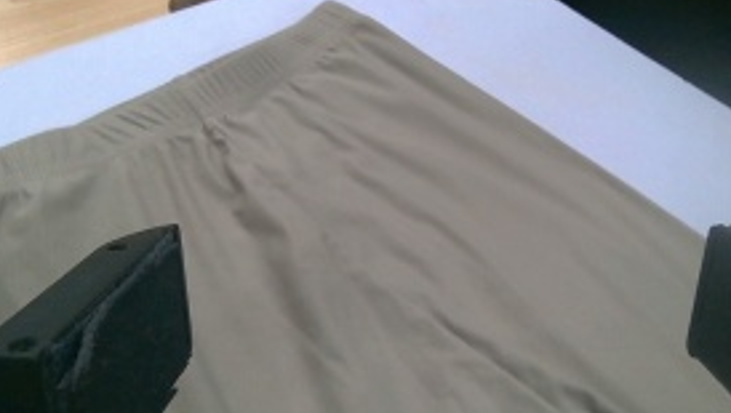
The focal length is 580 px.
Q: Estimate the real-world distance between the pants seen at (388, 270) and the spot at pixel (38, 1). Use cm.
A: 27.3 centimeters
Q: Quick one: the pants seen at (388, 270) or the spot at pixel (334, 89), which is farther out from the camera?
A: The spot at pixel (334, 89)
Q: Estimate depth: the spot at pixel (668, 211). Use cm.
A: 34.6 centimeters
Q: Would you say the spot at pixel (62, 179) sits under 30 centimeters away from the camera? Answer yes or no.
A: Yes
